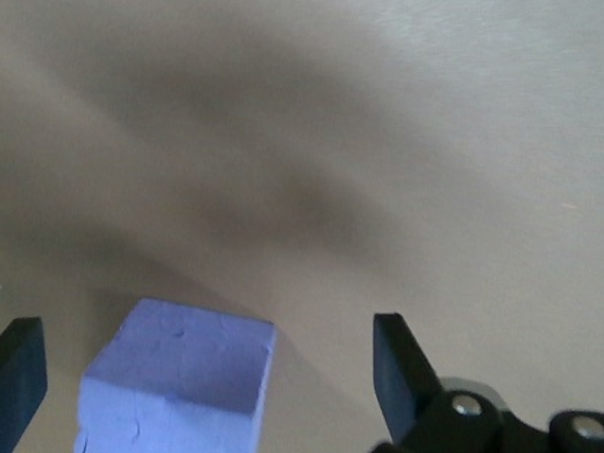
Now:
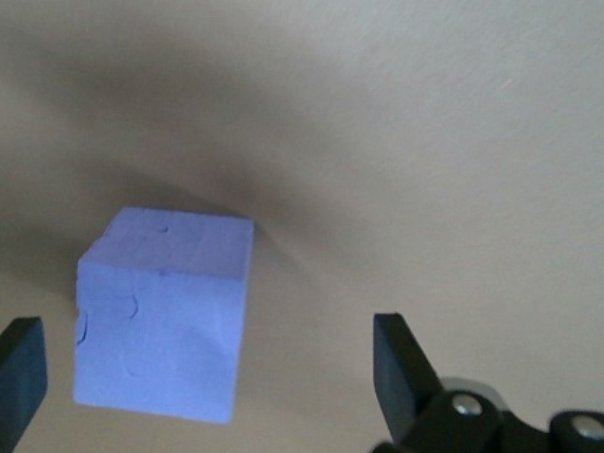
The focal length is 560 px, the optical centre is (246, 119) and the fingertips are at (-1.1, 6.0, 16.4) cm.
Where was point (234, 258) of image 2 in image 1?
[248, 381]
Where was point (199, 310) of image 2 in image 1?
[204, 443]
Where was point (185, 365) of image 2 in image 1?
out of view
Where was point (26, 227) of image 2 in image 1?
[44, 307]
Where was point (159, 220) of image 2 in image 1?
[176, 319]
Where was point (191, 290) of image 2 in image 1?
[197, 421]
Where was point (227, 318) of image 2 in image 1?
[232, 452]
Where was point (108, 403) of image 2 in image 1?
out of view
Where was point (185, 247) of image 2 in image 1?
[198, 361]
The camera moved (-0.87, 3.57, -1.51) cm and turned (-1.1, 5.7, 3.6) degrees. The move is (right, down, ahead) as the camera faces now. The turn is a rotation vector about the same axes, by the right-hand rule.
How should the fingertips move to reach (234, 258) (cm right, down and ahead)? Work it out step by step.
Match in image 1: (248, 381)
Lens distortion: small
Corrected for the turn = (248, 381) rotated by (1.1, -5.7, -3.6) degrees = (208, 370)
Shift in y = 370 - 258 = 112 px
Pixels from centre = 370 - 119 = 251 px
Depth = (focal length × move down - pixels from centre × move ahead) / shift = (560 × 3.57 - 251 × (-1.51)) / 112 = (1999.2 - (-379.01)) / 112 = 2378.21 / 112 = 21.2 cm
Right of the camera = (x - centre x) × depth / focal length = (234 - 246) × 21.2 / 560 = -0.5 cm
Down from the camera = (y - centre y) × depth / focal length = (258 - 119) × 21.2 / 560 = 5.3 cm
From the fingertips = (right, down, depth) - fingertips = (-0.5, 5.3, 21.2) - (-1.1, 6.0, 16.4) = (0.6, -0.7, 4.8) cm
Would the fingertips close on that exact spot? no
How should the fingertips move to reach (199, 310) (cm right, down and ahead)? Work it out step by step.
Match in image 1: (204, 443)
Lens distortion: small
Corrected for the turn = (204, 443) rotated by (1.1, -5.7, -3.6) degrees = (168, 436)
Shift in y = 436 - 310 = 126 px
Pixels from centre = 436 - 119 = 317 px
Depth = (focal length × move down - pixels from centre × move ahead) / shift = (560 × 3.57 - 317 × (-1.51)) / 126 = (1999.2 - (-478.67)) / 126 = 2477.87 / 126 = 19.7 cm
Right of the camera = (x - centre x) × depth / focal length = (199 - 246) × 19.7 / 560 = -1.7 cm
Down from the camera = (y - centre y) × depth / focal length = (310 - 119) × 19.7 / 560 = 6.7 cm
From the fingertips = (right, down, depth) - fingertips = (-1.7, 6.7, 19.7) - (-1.1, 6.0, 16.4) = (-0.6, 0.7, 3.3) cm
Would the fingertips close on that exact spot? no
